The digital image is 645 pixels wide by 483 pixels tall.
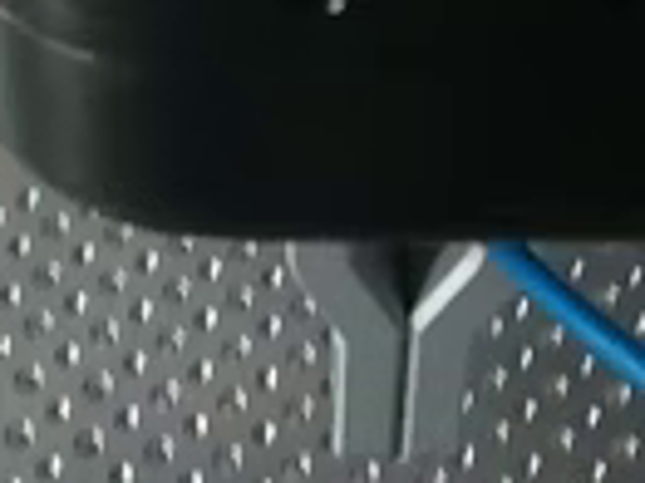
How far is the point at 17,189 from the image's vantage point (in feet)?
1.567

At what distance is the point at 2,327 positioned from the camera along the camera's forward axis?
17.41 inches

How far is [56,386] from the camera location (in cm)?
43.1

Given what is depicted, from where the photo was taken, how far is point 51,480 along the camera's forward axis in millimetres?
411

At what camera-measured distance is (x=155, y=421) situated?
429 millimetres

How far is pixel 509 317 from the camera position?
47.7 cm

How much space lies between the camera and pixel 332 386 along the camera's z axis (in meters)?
0.447

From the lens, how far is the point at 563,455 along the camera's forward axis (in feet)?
1.460
